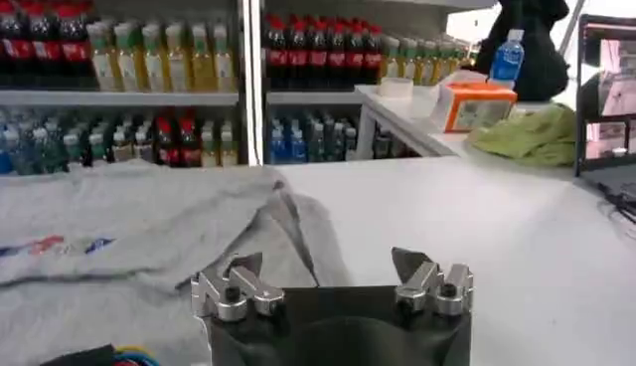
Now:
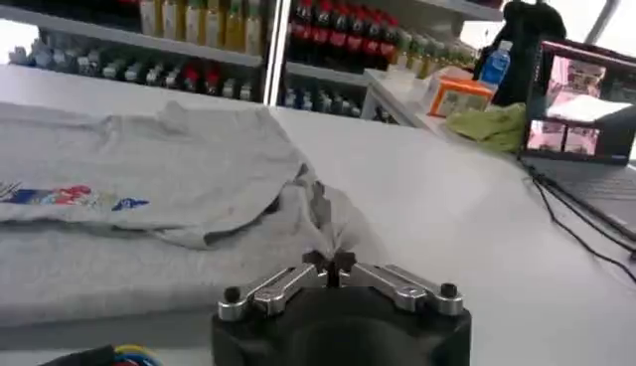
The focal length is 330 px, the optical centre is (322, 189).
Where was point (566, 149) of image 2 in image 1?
[631, 149]
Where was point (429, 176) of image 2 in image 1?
[488, 238]
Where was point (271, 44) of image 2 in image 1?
[246, 76]
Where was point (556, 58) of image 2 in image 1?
[604, 42]
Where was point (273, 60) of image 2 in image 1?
[252, 93]
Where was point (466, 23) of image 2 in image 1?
[451, 16]
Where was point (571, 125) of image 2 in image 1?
[632, 121]
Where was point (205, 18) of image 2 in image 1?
[168, 62]
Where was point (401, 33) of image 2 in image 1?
[386, 39]
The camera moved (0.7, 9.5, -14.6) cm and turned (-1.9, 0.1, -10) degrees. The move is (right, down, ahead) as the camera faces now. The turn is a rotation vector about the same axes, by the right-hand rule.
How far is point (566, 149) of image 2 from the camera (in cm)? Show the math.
Same point in image 1: (631, 149)
Lens distortion: small
With the camera's turn undone = (631, 149) rotated by (1.9, -0.1, 10) degrees = (634, 192)
Parallax in x = 634 - 566 = 68 px
Pixels from centre = 634 - 322 = 312 px
Depth = (focal length · move right - pixels from centre · move ahead) / parallax = (330 · 0.7 - 312 · (-14.6)) / 68 = (231 - (-4555.2)) / 68 = 4786.2 / 68 = 70.4 cm
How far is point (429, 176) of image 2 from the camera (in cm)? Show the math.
Same point in image 1: (488, 238)
Lens distortion: small
With the camera's turn undone = (488, 238) rotated by (1.9, -0.1, 10) degrees = (476, 255)
Parallax in y = 255 - 176 = 79 px
Pixels from centre = 255 - 189 = 66 px
Depth = (focal length · move down - pixels from centre · move ahead) / parallax = (330 · 9.5 - 66 · (-14.6)) / 79 = (3135 - (-963.6)) / 79 = 4098.6 / 79 = 51.9 cm
